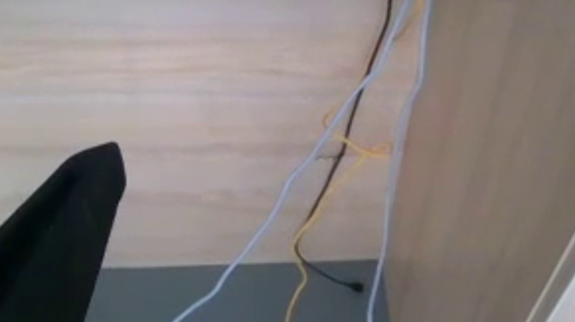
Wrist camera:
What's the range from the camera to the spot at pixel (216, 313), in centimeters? 118.5 centimeters.
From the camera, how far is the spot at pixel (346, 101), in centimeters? 98.2 centimeters.
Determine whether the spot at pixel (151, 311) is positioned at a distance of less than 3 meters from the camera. Yes.
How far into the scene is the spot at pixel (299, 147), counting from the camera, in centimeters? 104.7 centimeters.
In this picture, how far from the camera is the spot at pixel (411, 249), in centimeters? 98.8 centimeters.
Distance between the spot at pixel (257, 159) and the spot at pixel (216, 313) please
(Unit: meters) 0.308 meters.
